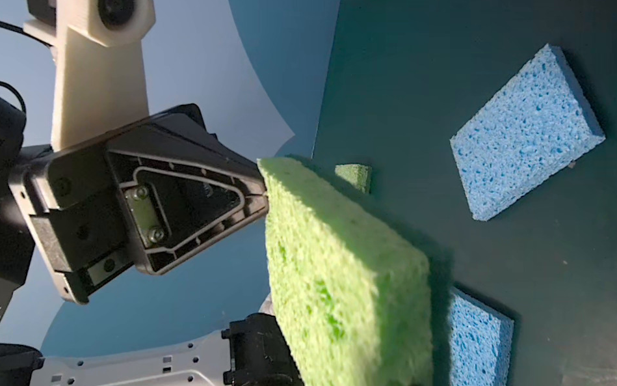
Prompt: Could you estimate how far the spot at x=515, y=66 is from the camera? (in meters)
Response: Around 0.34 m

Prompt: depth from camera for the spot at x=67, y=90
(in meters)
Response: Around 0.19 m

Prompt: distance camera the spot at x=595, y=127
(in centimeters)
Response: Around 26 cm

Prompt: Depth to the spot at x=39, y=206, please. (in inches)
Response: Around 8 in

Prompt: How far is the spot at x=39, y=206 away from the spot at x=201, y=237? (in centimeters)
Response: Around 7 cm

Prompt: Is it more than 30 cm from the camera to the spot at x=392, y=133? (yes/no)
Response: Yes

